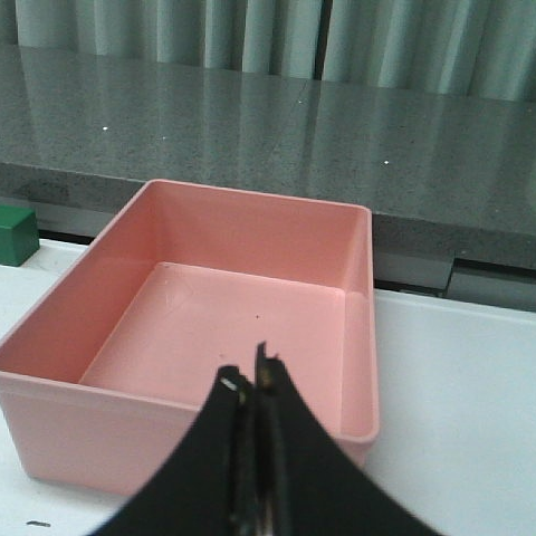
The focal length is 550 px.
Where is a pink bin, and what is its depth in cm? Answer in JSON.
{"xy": [202, 273], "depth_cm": 61.4}
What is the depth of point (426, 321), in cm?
57.0
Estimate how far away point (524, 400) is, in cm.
48.0
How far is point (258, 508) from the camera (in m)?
0.104
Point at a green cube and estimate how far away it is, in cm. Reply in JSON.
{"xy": [6, 235], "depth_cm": 59.3}
